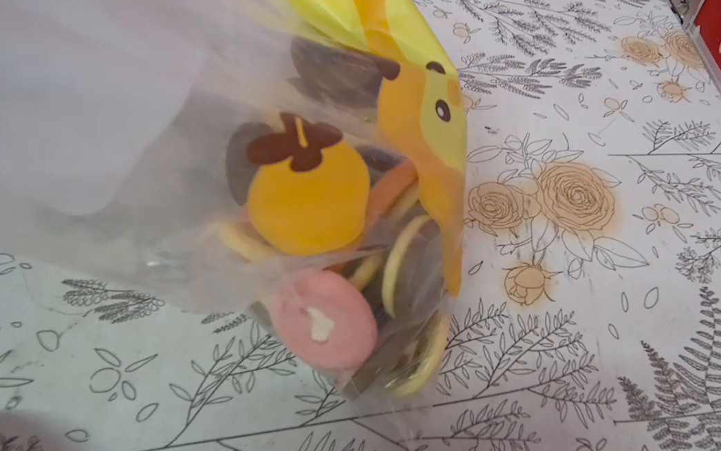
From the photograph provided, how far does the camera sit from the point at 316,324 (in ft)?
0.390

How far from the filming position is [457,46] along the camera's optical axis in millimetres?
279

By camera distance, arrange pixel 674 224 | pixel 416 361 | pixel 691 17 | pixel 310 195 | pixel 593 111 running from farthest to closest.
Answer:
1. pixel 691 17
2. pixel 593 111
3. pixel 674 224
4. pixel 416 361
5. pixel 310 195

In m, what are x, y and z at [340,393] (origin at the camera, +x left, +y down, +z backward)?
(0.006, 0.054, -0.161)

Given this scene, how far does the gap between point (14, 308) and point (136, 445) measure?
6.5 centimetres

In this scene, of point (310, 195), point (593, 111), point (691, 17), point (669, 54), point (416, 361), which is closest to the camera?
point (310, 195)

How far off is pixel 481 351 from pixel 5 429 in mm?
146

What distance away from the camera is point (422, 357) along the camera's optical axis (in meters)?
0.141

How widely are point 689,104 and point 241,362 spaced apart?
28.3cm

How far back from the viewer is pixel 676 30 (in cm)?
30.1

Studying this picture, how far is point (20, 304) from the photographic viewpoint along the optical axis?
7.29 inches

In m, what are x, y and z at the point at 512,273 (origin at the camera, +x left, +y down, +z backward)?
(-0.063, 0.018, -0.184)

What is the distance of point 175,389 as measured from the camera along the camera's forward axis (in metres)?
0.164

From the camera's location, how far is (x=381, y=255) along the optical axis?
0.118 metres

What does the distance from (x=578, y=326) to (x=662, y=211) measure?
8.5 centimetres

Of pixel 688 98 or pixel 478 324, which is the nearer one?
pixel 478 324

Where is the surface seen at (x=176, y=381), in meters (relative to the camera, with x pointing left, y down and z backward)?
(0.057, 0.048, -0.166)

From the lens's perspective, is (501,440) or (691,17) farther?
(691,17)

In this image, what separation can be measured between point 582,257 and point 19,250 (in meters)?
0.215

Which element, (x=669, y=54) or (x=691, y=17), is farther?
(x=691, y=17)

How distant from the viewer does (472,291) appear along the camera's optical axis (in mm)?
179

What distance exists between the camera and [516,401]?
155 millimetres

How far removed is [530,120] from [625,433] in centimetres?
15.5
